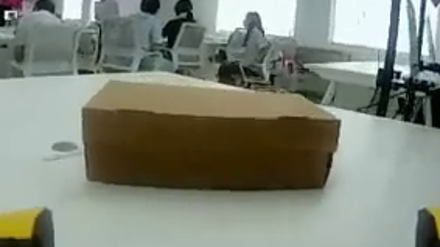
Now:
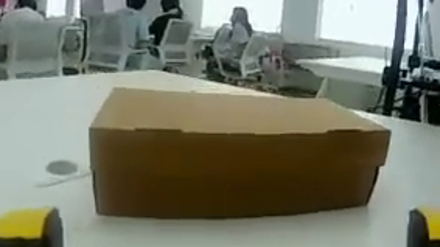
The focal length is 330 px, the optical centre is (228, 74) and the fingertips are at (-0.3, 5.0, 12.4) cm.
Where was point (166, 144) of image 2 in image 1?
[143, 123]
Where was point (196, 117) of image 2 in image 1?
[168, 101]
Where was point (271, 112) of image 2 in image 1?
[235, 100]
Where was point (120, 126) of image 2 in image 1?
[104, 107]
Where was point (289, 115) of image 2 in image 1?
[253, 103]
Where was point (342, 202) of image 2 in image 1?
[303, 184]
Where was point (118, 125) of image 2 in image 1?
[103, 106]
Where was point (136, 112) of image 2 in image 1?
[119, 97]
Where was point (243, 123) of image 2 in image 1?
[208, 108]
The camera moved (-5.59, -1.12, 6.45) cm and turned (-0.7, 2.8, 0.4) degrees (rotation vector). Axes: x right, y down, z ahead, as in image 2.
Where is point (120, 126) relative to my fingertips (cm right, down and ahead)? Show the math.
Same point in image 1: (104, 107)
Lens distortion: too large to triangulate
Depth by eye: about 26.7 cm
Right of the camera: about -9.2 cm
Down from the camera: about 4.4 cm
From the fingertips = (right, down, depth) - fingertips = (-9.2, 4.4, 26.7) - (-0.3, 5.0, 12.4) = (-8.9, -0.6, 14.3) cm
Between the fingers? no
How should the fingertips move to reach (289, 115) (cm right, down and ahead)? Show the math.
Same point in image 1: (253, 103)
Lens distortion: small
Corrected for the turn = (253, 103) rotated by (0.7, -2.8, -0.4) degrees = (237, 99)
Disparity in x = 237 - 289 = -52 px
Pixels from centre = 237 - 228 = 9 px
Depth = (focal length * move right - pixels from centre * move ahead) / disparity = (330 * (-5.59) - 9 * 6.45) / (-52) = (-1844.7 - 58.05) / (-52) = -1902.75 / (-52) = 36.6 cm
Right of the camera: about 6.9 cm
Down from the camera: about 4.6 cm
From the fingertips = (right, down, depth) - fingertips = (6.9, 4.6, 36.6) - (-0.3, 5.0, 12.4) = (7.2, -0.4, 24.2) cm
Between the fingers? no
